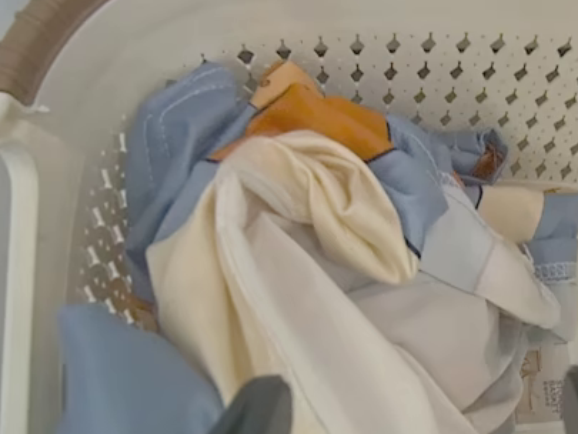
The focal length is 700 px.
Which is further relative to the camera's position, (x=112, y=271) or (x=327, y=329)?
(x=112, y=271)

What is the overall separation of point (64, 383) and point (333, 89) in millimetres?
134

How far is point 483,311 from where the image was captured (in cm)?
22.8

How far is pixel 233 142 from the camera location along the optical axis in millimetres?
221

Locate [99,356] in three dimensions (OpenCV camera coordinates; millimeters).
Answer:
(-42, 32, 171)

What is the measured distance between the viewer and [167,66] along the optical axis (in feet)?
0.744

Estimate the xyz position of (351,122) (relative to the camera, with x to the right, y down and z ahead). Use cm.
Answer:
(1.9, -2.8, 21.6)

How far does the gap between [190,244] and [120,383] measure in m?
0.036

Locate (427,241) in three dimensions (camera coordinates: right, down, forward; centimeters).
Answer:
(4.2, 0.8, 21.4)

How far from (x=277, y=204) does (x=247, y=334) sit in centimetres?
3.3

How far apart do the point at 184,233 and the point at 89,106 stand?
2.01 inches

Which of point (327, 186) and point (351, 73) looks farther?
point (351, 73)

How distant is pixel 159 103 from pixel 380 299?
9.2 cm

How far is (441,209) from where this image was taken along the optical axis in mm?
218

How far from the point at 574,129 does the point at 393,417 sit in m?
0.166

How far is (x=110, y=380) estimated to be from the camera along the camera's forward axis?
0.560 ft

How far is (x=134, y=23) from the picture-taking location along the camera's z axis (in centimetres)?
21.0

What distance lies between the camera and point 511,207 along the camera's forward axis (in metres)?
0.259

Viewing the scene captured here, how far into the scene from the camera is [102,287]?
0.218 m

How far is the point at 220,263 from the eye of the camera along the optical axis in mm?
176
